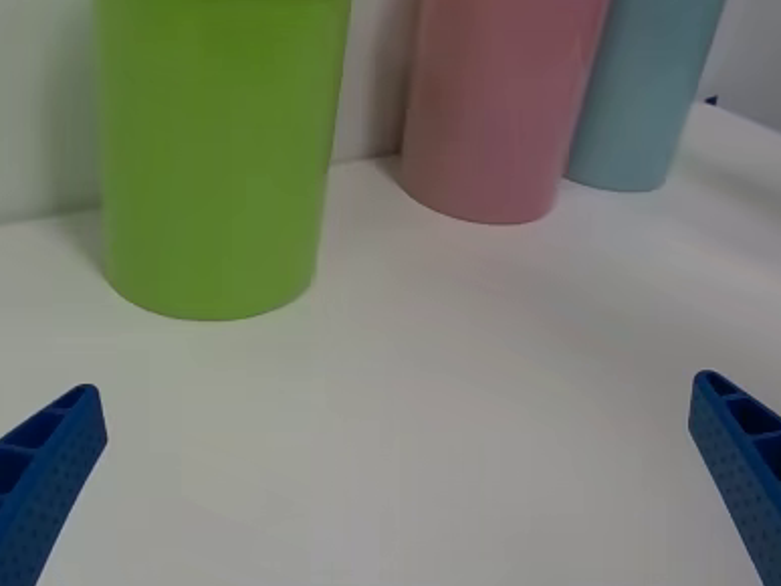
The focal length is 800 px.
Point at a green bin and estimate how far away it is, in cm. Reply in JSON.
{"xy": [222, 124], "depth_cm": 44.4}
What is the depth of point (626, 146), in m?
0.738
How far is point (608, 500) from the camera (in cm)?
40.9
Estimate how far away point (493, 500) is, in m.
0.400
